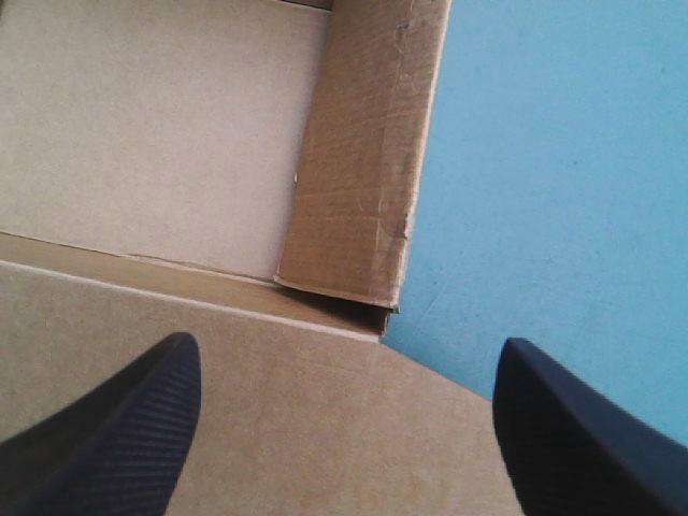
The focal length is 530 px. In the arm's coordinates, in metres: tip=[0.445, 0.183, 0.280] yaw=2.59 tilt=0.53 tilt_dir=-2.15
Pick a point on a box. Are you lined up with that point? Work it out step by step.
Box: pixel (156, 117)
Going straight down, the gripper lands at: (336, 343)
Gap right in the picture: about -0.112 m
Gap up in the picture: about 0.132 m
Picture right, in the arm's axes = (cos(yaw), sin(yaw)) = (cos(2.59), sin(2.59)) = (-0.852, 0.524)
Picture up, in the arm's axes = (-sin(yaw), cos(yaw)) = (-0.524, -0.852)
Move = gap right * picture right + gap up * picture up = -0.112 * (-0.852, 0.524) + 0.132 * (-0.524, -0.852) = (0.026, -0.171) m
Goal = tip + move = (0.445, 0.183) + (0.026, -0.171) = (0.471, 0.012) m
Length of the move = sqrt(0.026^2 + (-0.171)^2) = 0.173 m
Lined up (within 0.02 m)? 0.173 >= 0.02, so no
